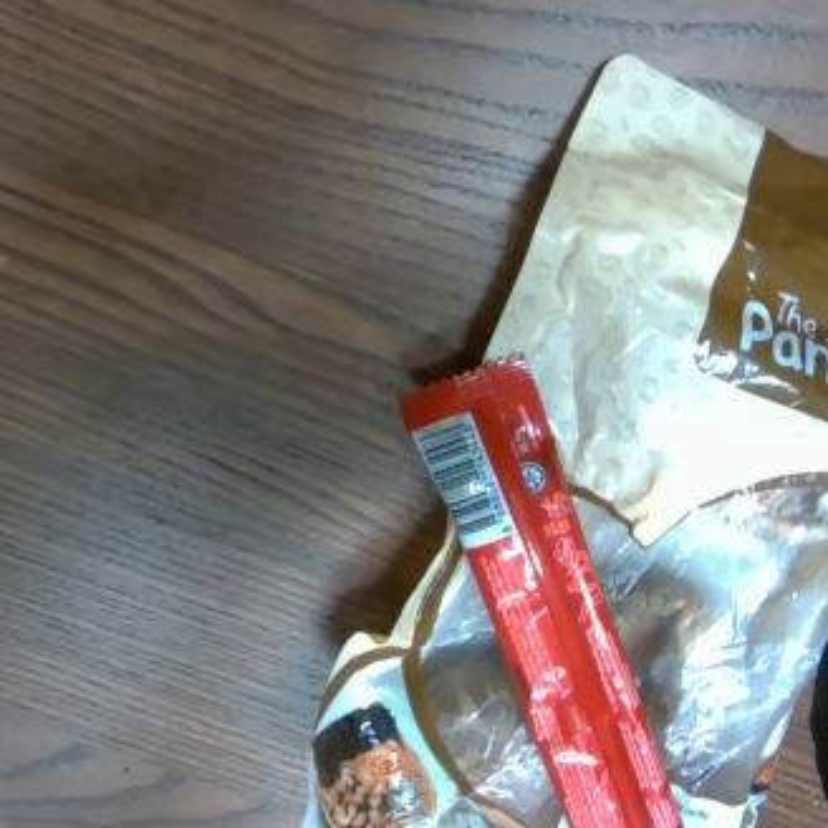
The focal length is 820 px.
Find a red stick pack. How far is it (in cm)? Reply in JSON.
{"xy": [551, 602], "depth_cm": 20.2}
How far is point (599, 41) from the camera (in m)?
0.194
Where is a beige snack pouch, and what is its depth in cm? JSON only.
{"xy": [819, 352], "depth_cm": 19.2}
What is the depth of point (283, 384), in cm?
21.9
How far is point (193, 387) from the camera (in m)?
0.219
